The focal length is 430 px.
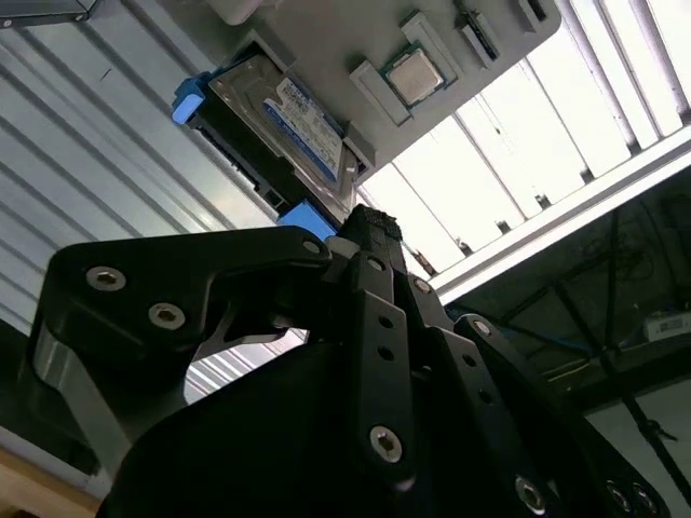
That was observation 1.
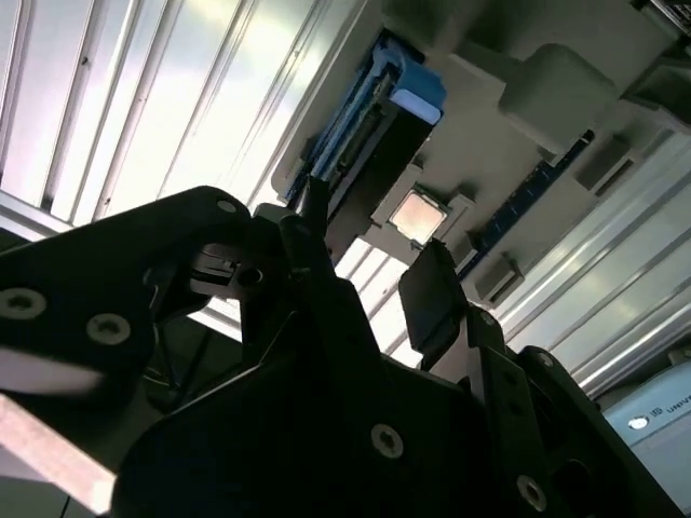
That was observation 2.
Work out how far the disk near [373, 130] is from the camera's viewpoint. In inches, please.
The depth is 5.8 inches.
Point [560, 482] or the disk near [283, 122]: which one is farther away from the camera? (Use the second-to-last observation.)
The disk near [283, 122] is deeper.
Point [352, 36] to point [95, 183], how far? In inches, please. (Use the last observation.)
roughly 9.0 inches
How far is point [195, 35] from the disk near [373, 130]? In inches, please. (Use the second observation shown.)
Approximately 7.7 inches.
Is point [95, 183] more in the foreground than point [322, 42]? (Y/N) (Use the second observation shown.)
N
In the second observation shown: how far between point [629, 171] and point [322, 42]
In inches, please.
About 8.6 inches, straight-line.
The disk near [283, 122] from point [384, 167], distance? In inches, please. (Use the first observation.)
5.9 inches
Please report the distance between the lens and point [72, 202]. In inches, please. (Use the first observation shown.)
That's 15.8 inches.
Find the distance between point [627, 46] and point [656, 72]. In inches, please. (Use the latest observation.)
I get 1.0 inches.
